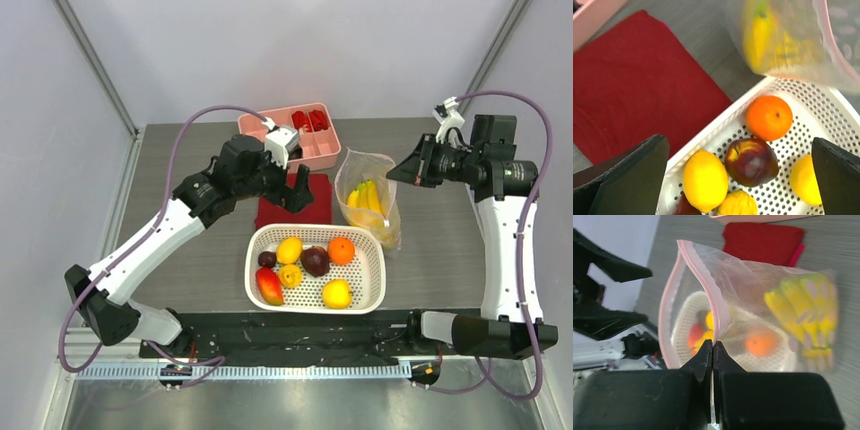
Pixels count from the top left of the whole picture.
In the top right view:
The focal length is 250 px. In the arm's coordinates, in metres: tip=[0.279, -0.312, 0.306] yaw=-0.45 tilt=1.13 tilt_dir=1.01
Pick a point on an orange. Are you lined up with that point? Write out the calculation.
Orange: pixel (770, 117)
Where the gripper would land if lowered vertically: (702, 159)
Error right in the image ≈ 0.099 m
Error up in the image ≈ 0.064 m
Image right, in the arm's axes = (cos(yaw), sin(yaw)) = (cos(-0.45), sin(-0.45)) = (0.900, -0.435)
Image up, in the arm's axes = (-sin(yaw), cos(yaw)) = (0.435, 0.900)
Move = error right × image right + error up × image up = 0.099 × (0.900, -0.435) + 0.064 × (0.435, 0.900) = (0.117, 0.015) m
New position = tip + move = (0.279, -0.312) + (0.117, 0.015) = (0.396, -0.297) m
Length of the move = √(0.117² + 0.015²) = 0.118 m
Lined up (within 0.02 m)? 0.118 ≥ 0.02, so no
